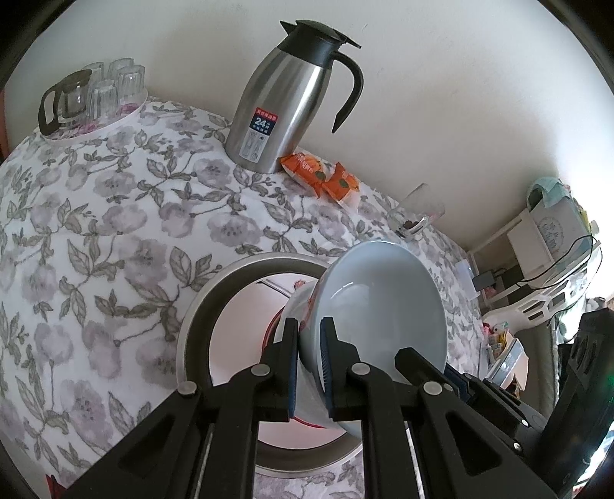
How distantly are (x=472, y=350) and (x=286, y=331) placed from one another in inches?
22.64

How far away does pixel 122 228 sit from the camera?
230mm

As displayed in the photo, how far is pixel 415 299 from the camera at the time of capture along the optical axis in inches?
6.04

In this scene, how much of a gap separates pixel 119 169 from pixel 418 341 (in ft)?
1.432

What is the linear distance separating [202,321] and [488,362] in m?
0.697

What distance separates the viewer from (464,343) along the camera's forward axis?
1.443 ft

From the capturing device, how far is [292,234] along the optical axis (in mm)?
353

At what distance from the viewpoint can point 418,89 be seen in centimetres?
35.1

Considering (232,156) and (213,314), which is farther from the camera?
(232,156)

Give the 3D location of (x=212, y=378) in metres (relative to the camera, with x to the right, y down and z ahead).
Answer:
(-0.076, 0.094, 0.166)

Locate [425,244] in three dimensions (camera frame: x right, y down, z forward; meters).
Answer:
(0.297, -0.049, 0.535)

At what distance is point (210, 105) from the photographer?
0.415 meters

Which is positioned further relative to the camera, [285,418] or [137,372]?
[137,372]

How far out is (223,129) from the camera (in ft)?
1.323

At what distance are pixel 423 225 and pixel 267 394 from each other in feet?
1.469

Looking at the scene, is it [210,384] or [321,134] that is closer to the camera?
[210,384]

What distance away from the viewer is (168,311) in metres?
0.223
